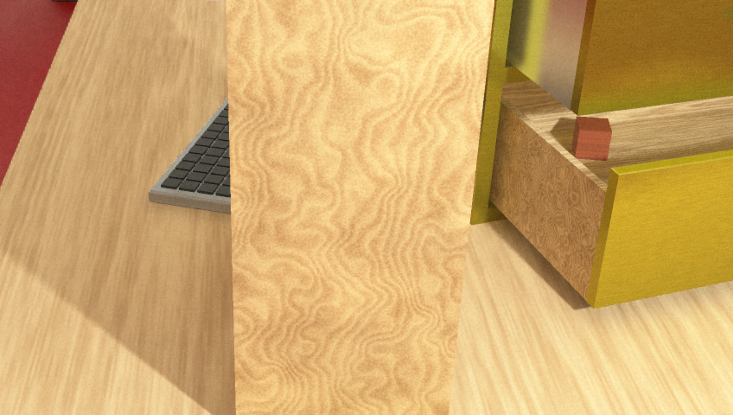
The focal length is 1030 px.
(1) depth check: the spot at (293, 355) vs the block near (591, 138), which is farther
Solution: The block near (591, 138).
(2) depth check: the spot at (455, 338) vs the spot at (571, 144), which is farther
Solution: The spot at (571, 144).
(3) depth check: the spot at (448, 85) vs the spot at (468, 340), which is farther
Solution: The spot at (468, 340).
